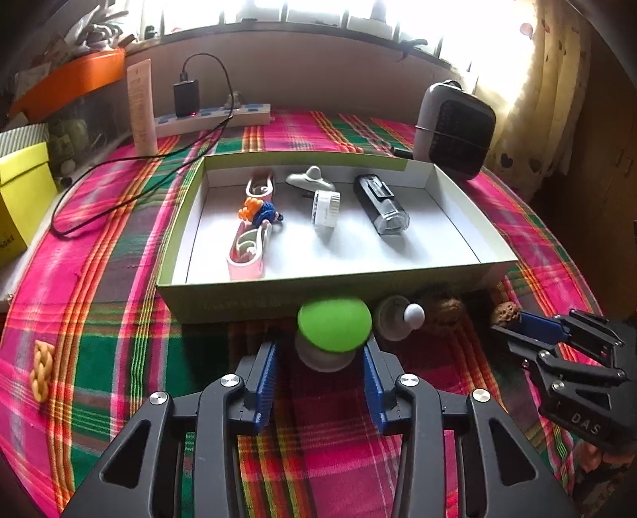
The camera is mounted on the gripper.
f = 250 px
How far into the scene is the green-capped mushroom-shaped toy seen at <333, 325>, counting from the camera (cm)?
That's 10cm.
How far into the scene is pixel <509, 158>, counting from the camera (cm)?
That's 54cm.
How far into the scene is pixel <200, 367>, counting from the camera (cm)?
That's 11cm.
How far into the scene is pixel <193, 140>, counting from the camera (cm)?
That's 30cm.
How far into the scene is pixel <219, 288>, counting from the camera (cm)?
That's 11cm.
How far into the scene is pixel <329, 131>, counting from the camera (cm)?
That's 36cm.
